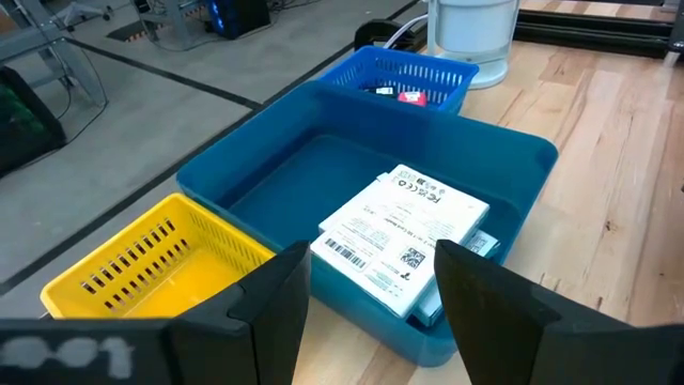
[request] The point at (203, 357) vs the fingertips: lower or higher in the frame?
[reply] lower
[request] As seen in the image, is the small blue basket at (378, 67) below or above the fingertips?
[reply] above
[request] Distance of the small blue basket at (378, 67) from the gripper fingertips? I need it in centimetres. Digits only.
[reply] 37.7
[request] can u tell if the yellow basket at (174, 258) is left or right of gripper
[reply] left
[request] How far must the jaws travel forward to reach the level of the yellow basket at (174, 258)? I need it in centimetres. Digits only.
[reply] 16.1
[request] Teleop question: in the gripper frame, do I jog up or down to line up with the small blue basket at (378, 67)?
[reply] up
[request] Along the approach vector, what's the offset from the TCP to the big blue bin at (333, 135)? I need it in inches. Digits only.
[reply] 11.9
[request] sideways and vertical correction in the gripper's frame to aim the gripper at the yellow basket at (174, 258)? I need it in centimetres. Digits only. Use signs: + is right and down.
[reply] -15.5, 9.5
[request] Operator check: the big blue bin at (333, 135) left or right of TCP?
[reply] left
